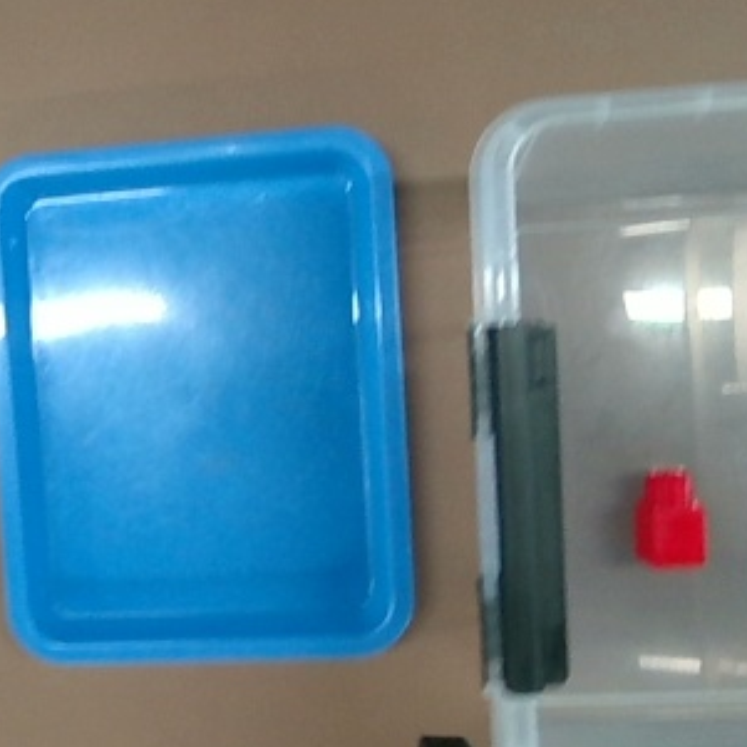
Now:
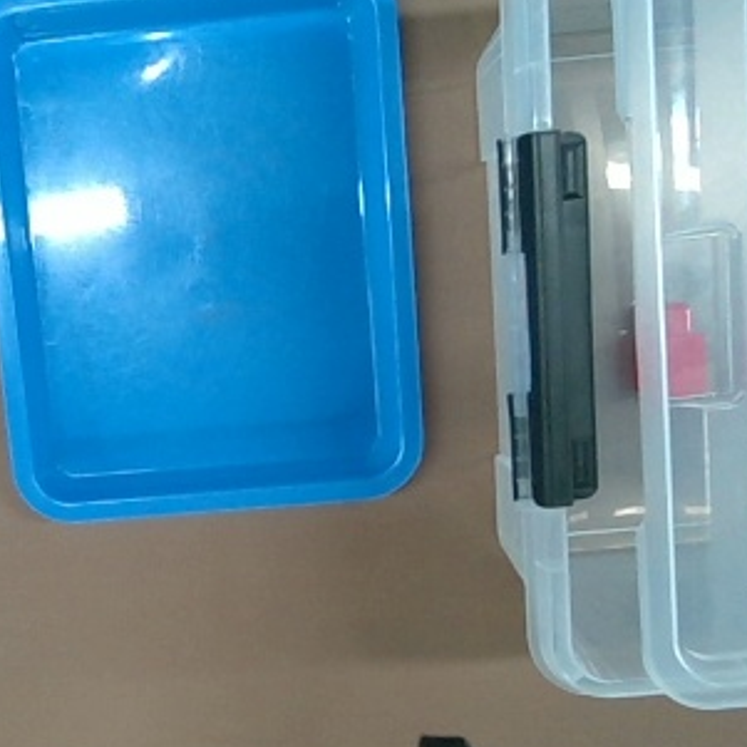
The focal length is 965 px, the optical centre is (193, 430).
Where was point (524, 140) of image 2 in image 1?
[492, 331]
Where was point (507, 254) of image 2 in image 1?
[477, 437]
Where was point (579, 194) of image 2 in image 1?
[548, 381]
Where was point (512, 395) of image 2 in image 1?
[483, 577]
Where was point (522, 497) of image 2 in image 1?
[493, 679]
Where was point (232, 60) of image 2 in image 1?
[234, 222]
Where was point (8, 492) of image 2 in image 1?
[5, 628]
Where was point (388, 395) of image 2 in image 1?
[379, 552]
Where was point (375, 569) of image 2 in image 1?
[366, 724]
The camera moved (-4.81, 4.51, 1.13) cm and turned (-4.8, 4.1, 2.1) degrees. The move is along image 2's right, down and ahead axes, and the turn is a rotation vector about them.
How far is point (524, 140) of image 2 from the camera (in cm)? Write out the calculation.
Match in image 1: (492, 331)
Lens distortion: small
Without the rotation = (492, 331) rotated by (4.8, -4.1, -2.1) degrees = (416, 241)
Parallax in x = 416 - 524 = -108 px
Pixels from centre = 416 - 193 = 223 px
Depth = (focal length · move right - pixels from centre · move ahead) / parallax = (965 · (-4.81) - 223 · 1.13) / (-108) = (-4641.65 - 251.99) / (-108) = -4893.64 / (-108) = 45.3 cm
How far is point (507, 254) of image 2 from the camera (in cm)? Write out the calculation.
Match in image 1: (477, 437)
Lens distortion: small
Without the rotation = (477, 437) rotated by (4.8, -4.1, -2.1) degrees = (403, 348)
Parallax in x = 403 - 507 = -104 px
Pixels from centre = 403 - 193 = 210 px
Depth = (focal length · move right - pixels from centre · move ahead) / parallax = (965 · (-4.81) - 210 · 1.13) / (-104) = (-4641.65 - 237.3) / (-104) = -4878.95 / (-104) = 46.9 cm
